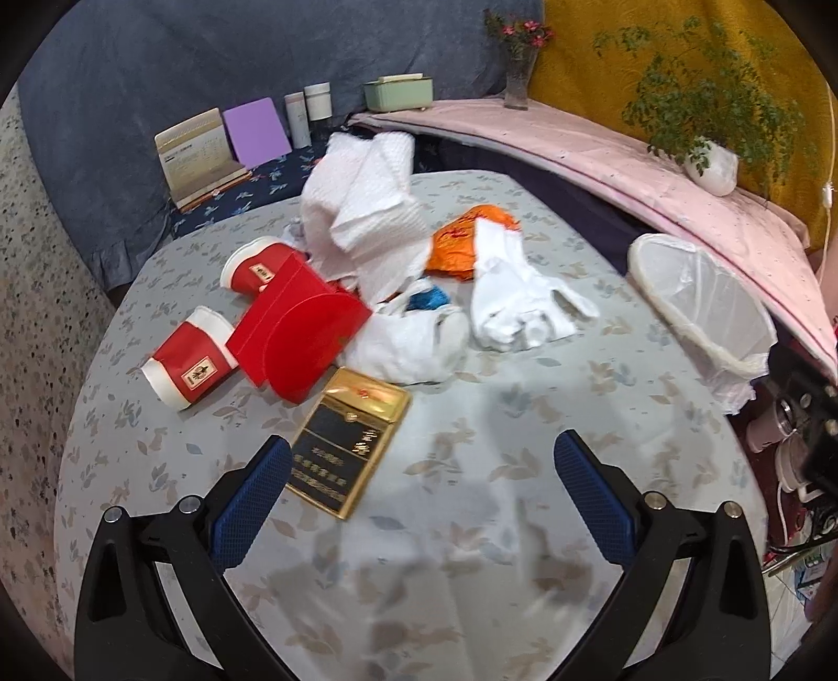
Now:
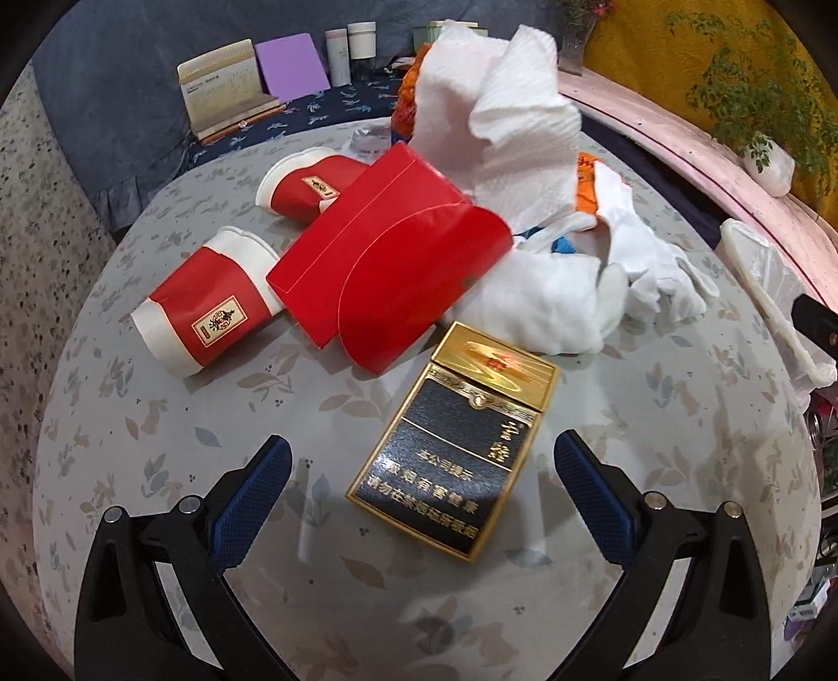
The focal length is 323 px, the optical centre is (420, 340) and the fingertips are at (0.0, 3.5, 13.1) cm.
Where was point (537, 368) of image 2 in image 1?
[390, 394]
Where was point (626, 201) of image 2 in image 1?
[509, 248]
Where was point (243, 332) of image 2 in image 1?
[214, 380]
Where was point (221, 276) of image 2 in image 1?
[198, 343]
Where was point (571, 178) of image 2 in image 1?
[425, 251]
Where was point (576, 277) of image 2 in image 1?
[418, 329]
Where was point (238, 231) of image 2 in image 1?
[208, 310]
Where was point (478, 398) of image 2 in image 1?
[350, 415]
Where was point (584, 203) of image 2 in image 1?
[463, 258]
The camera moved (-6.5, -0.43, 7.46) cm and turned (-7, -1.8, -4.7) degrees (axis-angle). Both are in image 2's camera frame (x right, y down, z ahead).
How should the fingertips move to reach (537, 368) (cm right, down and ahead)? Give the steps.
Same point in image 1: (390, 394)
Lens distortion: small
Without the rotation = (390, 394) rotated by (7, 1.8, 4.7) degrees = (398, 352)
Disparity in x = 398 - 537 = -139 px
Pixels from centre = 398 - 420 = -22 px
Depth = (focal length * move right - pixels from centre * move ahead) / disparity = (323 * (-6.5) - (-22) * 7.46) / (-139) = (-2099.5 - (-164.12)) / (-139) = -1935.38 / (-139) = 13.9 cm
Right of the camera ≈ 5.3 cm
Down from the camera ≈ 1.3 cm
Offset = (right, down, depth) - fingertips = (5.3, 1.3, 13.9) - (0.0, 3.5, 13.1) = (5.3, -2.2, 0.8) cm
Between the fingers? no
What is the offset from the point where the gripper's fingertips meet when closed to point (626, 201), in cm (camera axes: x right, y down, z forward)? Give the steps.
Same point in image 1: (509, 248)
Lens distortion: too large to triangulate
Estimated depth ≈ 20.8 cm
Right of the camera ≈ 16.9 cm
Down from the camera ≈ -11.4 cm
Offset = (right, down, depth) - fingertips = (16.9, -11.4, 20.8) - (0.0, 3.5, 13.1) = (16.9, -14.9, 7.7) cm
Between the fingers? no
